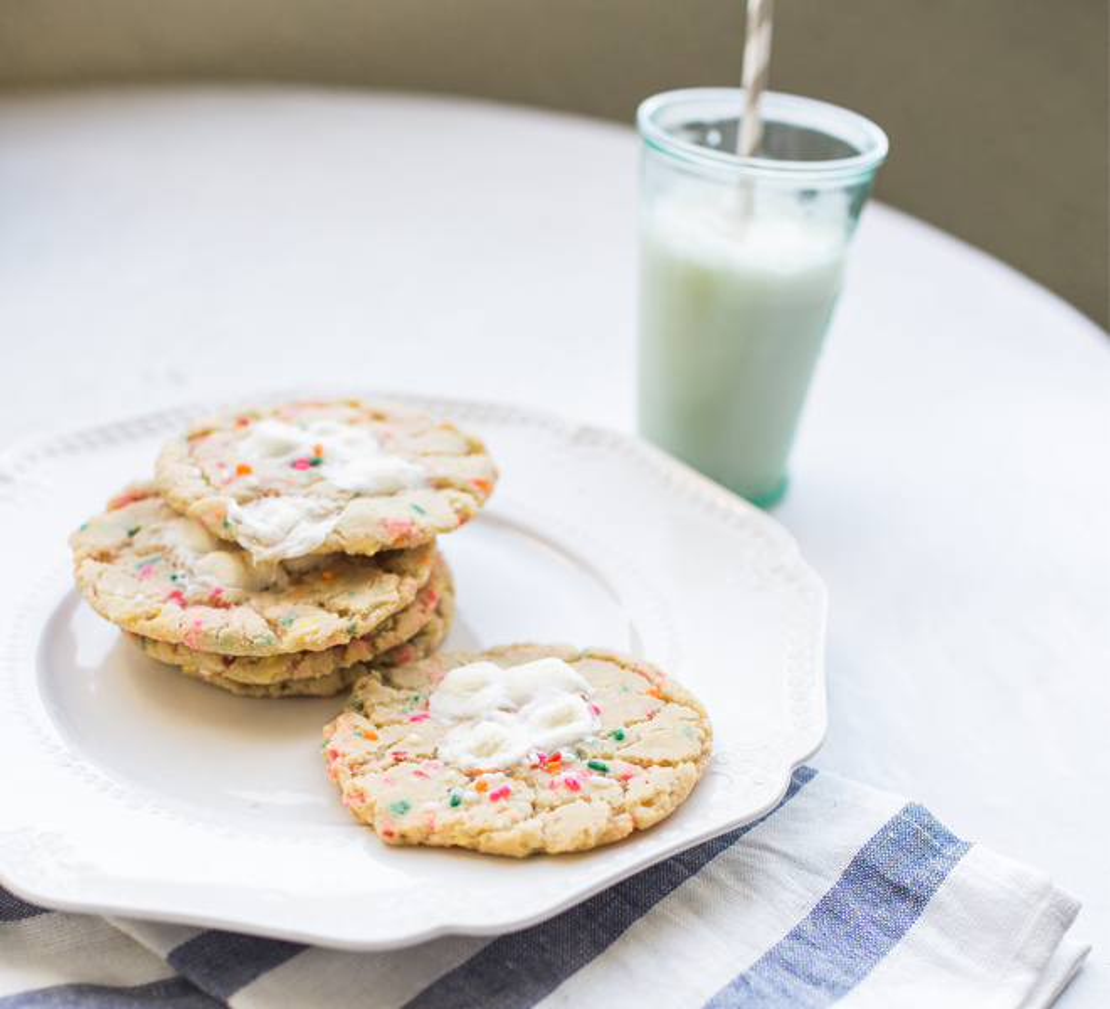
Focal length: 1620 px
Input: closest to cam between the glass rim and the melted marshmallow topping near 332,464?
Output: the melted marshmallow topping
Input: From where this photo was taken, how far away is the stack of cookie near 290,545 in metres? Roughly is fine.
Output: approx. 0.42 m
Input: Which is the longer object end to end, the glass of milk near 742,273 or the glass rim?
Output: the glass of milk
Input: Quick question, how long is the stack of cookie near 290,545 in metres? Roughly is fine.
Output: approx. 0.11 m
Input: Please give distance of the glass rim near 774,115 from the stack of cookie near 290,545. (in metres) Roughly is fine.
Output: approx. 0.22 m
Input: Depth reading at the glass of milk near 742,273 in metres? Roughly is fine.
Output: approx. 0.49 m
